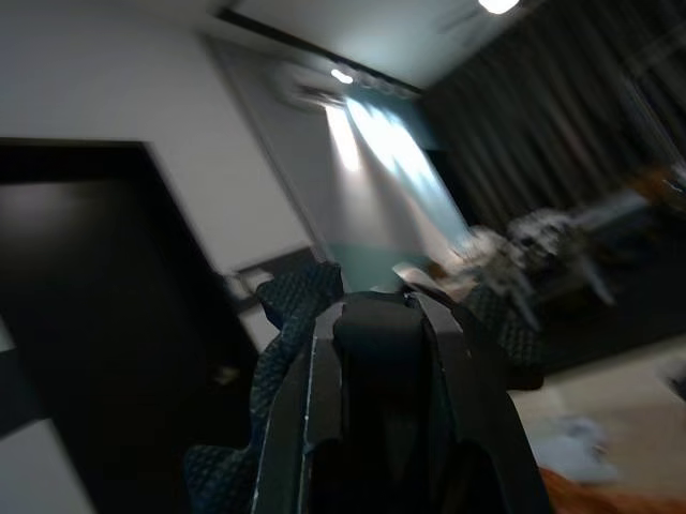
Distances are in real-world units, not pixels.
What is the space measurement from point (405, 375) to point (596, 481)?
36.4 centimetres

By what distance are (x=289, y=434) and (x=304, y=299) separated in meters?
0.054

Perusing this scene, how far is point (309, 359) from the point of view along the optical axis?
0.263ft

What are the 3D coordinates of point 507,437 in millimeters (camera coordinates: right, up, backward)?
(25, -27, -65)

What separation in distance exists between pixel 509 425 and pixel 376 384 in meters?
0.022

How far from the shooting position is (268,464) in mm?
64

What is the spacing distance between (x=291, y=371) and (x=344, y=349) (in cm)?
1.0

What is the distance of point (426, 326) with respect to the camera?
8.1cm

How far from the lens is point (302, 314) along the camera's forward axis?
0.365ft

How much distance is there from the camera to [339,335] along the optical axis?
0.266 feet

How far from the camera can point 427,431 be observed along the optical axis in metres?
0.073

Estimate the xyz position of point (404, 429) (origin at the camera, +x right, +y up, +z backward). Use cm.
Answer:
(1.1, -2.9, -7.4)

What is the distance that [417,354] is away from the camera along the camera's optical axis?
0.078 metres

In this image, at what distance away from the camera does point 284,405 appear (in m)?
0.070

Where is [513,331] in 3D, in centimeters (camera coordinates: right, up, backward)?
(4.4, -1.9, -11.2)

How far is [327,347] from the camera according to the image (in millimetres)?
78
